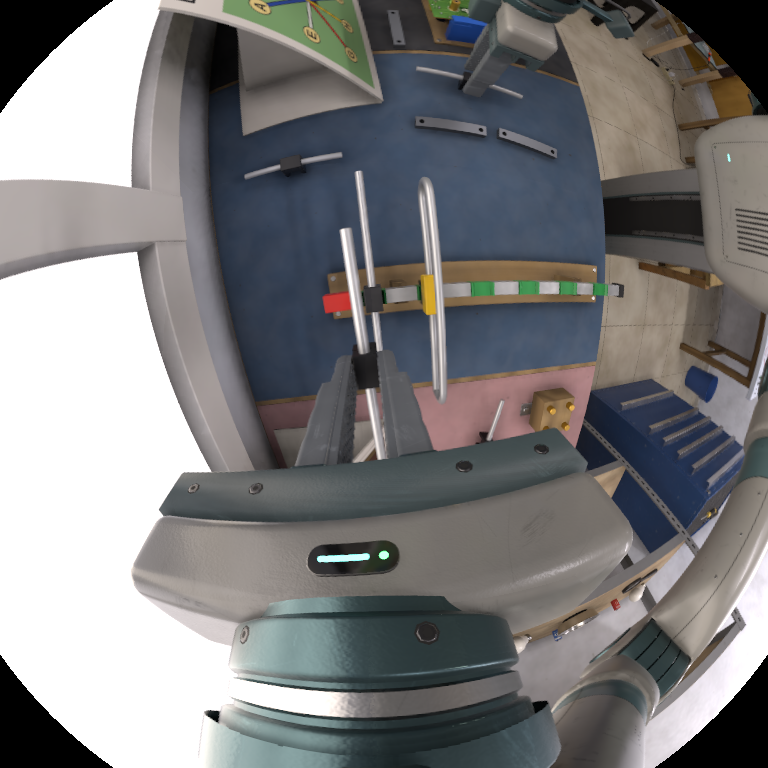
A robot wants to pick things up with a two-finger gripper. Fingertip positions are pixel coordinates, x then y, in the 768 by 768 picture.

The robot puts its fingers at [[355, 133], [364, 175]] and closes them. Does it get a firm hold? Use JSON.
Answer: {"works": false, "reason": "misses"}

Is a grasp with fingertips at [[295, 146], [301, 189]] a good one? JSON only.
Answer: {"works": true}

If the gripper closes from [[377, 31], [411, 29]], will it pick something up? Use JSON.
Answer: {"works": true}

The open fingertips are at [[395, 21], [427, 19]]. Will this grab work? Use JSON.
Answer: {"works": false, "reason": "finger_hits_object"}

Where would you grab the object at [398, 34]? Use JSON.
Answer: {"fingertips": [[381, 30], [407, 30]]}

